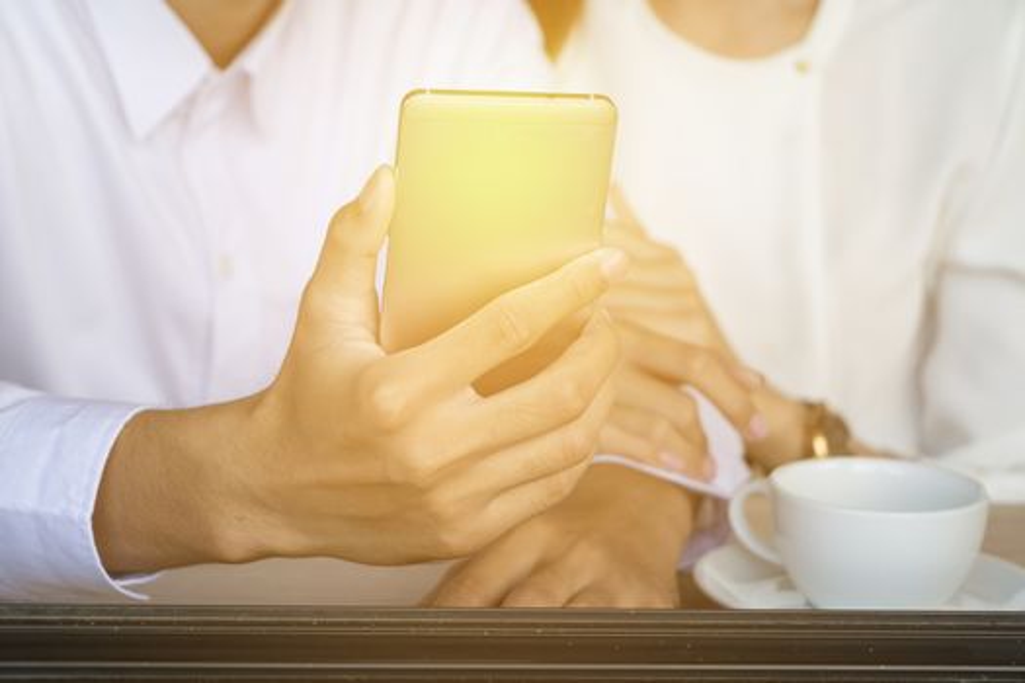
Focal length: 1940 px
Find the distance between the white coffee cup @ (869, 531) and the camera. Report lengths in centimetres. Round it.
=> 78
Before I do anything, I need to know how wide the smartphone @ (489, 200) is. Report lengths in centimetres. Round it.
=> 8
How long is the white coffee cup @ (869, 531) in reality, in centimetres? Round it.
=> 10
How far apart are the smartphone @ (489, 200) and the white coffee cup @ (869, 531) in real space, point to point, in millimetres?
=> 203
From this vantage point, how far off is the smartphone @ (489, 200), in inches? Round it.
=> 30
